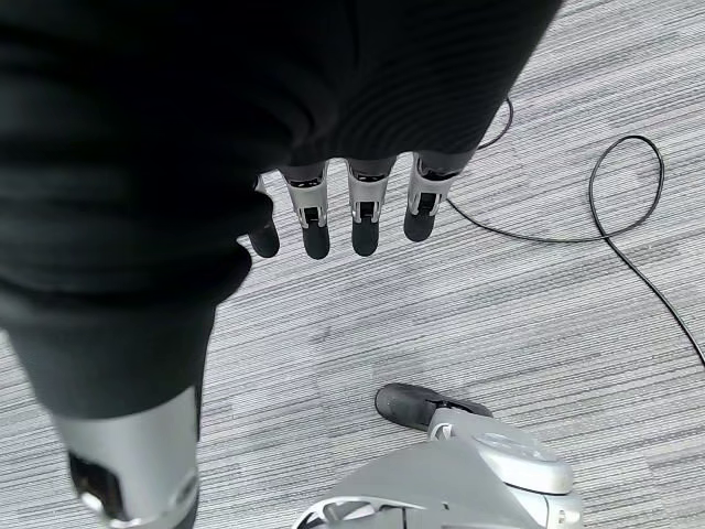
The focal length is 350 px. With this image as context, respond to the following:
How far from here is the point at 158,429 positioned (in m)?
0.094

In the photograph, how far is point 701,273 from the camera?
1.809 feet

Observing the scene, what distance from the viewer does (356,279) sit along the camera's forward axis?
65.0 cm

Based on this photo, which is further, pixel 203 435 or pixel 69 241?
pixel 203 435

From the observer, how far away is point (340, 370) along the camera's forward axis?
635mm

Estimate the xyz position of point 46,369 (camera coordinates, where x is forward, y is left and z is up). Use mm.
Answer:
(78, 64, -19)

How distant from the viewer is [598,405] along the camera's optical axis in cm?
55.0

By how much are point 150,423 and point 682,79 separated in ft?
3.021

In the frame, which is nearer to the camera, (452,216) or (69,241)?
(69,241)

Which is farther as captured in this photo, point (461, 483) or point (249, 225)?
point (461, 483)

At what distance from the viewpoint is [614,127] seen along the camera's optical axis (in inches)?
24.14

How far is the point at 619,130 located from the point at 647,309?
12.42 inches

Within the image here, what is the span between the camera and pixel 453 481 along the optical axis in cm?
24.9

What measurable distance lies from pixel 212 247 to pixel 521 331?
620 mm

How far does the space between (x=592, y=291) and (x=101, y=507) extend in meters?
0.676

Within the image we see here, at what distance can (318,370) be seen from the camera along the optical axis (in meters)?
0.646

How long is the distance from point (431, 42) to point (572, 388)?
0.656 metres

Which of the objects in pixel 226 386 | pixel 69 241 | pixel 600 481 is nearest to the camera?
pixel 69 241

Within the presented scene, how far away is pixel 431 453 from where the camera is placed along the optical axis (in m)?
0.292

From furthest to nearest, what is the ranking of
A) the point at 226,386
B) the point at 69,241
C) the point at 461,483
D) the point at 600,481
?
the point at 226,386, the point at 600,481, the point at 461,483, the point at 69,241

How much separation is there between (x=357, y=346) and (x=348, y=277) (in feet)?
0.424

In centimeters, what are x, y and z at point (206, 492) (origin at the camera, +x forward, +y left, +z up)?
(67.9, 24.9, -40.6)

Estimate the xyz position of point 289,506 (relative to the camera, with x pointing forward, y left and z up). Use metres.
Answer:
(0.631, 0.083, -0.404)
